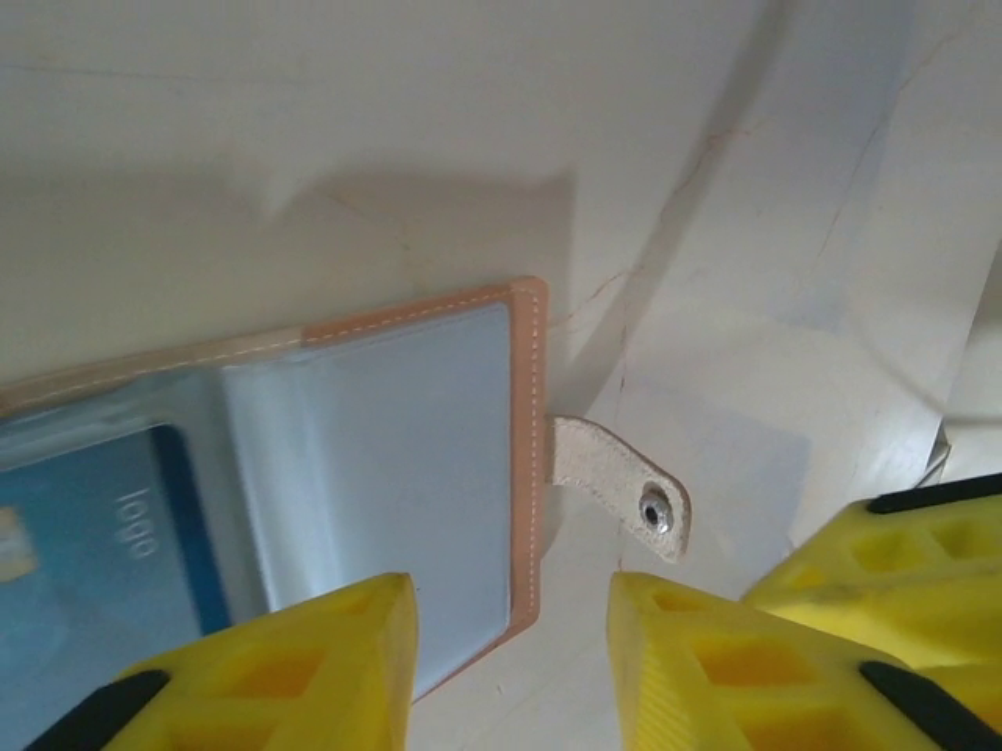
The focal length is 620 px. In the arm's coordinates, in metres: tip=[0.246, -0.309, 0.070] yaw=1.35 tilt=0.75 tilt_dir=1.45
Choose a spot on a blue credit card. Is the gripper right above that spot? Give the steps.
Blue credit card: at (110, 574)
Spot straight below the gripper: (359, 488)
Offset right in the picture ~ -0.044 m
Offset up in the picture ~ 0.006 m (measured parallel to the ground, though from here the point appears below the landing spot)
Picture right, in the arm's axes = (cos(yaw), sin(yaw)) = (cos(1.35), sin(1.35)) = (0.219, 0.976)
Picture up, in the arm's axes = (-sin(yaw), cos(yaw)) = (-0.976, 0.219)
Move = offset right * picture right + offset up * picture up = -0.044 * (0.219, 0.976) + 0.006 * (-0.976, 0.219) = (-0.015, -0.042) m
Goal = tip + move = (0.246, -0.309) + (-0.015, -0.042) = (0.231, -0.351) m
Length of the move = sqrt((-0.015)**2 + (-0.042)**2) = 0.045 m
Lined up (within 0.02 m)? 0.045 >= 0.02, so no
